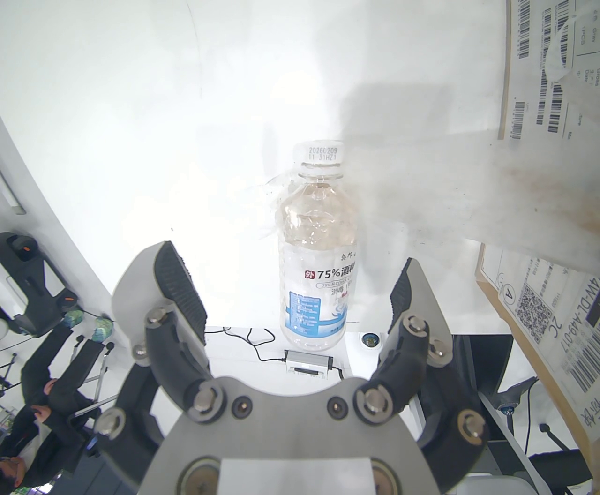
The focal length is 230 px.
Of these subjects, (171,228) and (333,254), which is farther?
(171,228)

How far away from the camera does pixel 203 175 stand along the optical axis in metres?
0.21

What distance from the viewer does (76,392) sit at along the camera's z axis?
140.4 centimetres

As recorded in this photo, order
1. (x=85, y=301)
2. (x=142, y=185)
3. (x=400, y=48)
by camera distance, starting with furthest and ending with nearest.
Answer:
(x=85, y=301) → (x=142, y=185) → (x=400, y=48)

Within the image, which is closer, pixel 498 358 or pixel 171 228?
pixel 171 228

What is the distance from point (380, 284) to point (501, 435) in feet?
2.52

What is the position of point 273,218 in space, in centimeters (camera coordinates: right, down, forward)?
(-1.8, -2.9, 21.6)

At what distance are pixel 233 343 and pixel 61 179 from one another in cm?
131.6

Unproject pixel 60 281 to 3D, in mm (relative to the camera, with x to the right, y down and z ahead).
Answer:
(-1620, 225, 1470)

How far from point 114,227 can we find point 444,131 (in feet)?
1.15

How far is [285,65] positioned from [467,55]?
0.12 metres

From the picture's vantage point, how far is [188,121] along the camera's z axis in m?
0.18

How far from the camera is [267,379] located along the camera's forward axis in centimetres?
147.8

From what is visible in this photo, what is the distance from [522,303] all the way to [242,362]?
1.57 metres

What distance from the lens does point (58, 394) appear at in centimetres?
127.9

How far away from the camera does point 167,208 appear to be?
0.24 meters

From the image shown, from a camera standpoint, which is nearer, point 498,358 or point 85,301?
point 498,358

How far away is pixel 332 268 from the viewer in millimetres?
165

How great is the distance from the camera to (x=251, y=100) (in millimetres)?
167

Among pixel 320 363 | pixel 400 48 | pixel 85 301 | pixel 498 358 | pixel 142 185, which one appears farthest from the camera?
pixel 85 301

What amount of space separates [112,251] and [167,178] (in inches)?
6.20

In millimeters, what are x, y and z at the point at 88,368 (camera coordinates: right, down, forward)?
(-1419, 835, 1463)

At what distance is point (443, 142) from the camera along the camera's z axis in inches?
6.15
